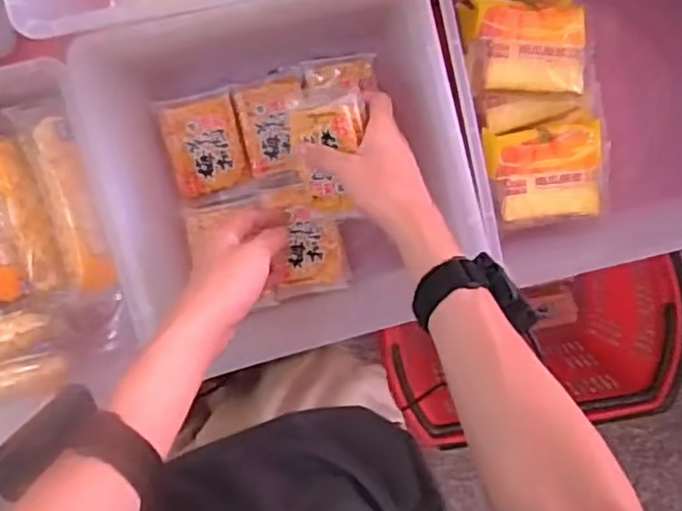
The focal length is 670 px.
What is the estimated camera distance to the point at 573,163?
652 millimetres

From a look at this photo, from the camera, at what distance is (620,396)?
1302mm

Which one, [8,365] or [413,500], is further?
[8,365]

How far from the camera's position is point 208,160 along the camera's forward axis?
682 mm

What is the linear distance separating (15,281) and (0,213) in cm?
7.2

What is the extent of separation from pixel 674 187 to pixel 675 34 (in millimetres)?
157

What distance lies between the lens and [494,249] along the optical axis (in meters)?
0.59

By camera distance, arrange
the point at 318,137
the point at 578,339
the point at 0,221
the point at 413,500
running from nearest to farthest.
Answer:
the point at 413,500 → the point at 318,137 → the point at 0,221 → the point at 578,339

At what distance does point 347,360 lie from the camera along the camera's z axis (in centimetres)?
72.2

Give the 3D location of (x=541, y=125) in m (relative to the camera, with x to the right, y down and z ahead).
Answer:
(0.206, -0.134, 0.666)

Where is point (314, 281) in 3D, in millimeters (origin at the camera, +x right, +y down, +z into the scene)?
(-23, 24, 676)

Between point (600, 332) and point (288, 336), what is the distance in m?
0.87

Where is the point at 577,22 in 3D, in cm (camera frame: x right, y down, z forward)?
(23.2, -22.8, 62.4)

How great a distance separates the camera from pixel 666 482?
1544mm

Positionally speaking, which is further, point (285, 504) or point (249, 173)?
point (249, 173)

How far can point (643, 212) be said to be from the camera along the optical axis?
67.9 centimetres

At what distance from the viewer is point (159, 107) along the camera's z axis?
0.66m

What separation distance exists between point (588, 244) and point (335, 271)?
10.63 inches

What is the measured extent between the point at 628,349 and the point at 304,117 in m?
0.94

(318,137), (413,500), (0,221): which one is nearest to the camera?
(413,500)

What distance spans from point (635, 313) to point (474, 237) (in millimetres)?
796

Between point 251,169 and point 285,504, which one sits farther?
point 251,169

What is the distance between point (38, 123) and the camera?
61.8cm
